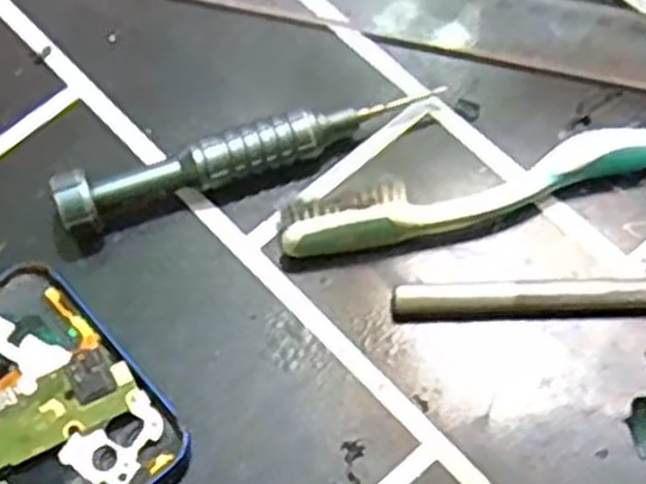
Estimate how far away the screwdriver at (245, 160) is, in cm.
25.7
